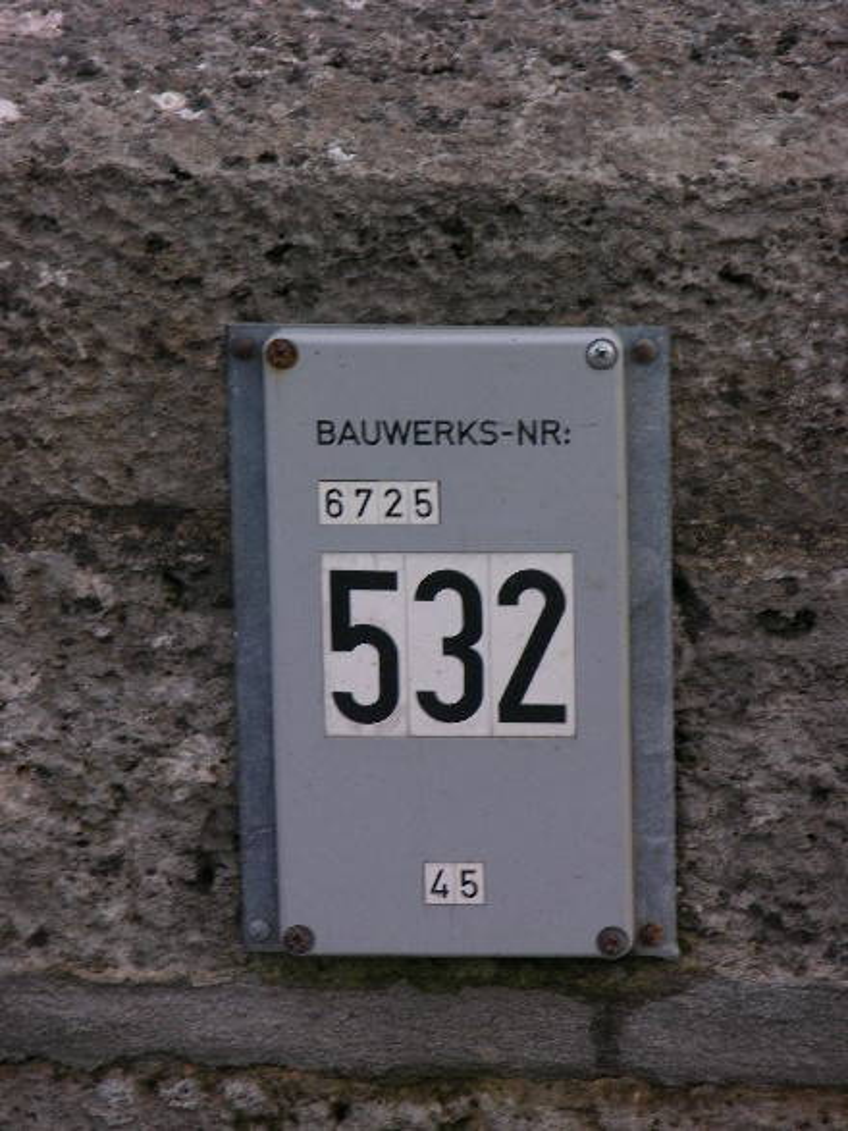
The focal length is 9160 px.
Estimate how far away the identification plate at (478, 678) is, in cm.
287.0
